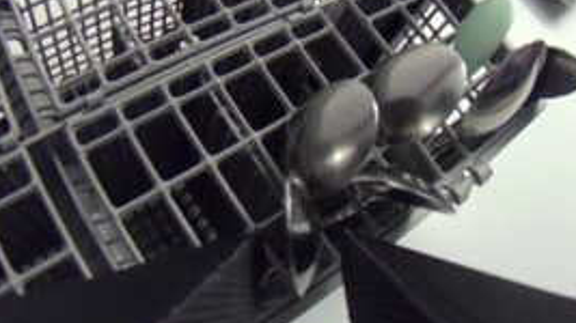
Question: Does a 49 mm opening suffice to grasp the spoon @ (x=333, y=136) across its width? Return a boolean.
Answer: True

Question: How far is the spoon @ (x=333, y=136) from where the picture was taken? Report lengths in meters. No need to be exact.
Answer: 0.12 m.

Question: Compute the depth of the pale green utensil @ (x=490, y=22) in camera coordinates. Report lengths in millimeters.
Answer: 148 mm.

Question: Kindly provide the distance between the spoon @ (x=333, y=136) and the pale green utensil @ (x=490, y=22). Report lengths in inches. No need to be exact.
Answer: 3 in.

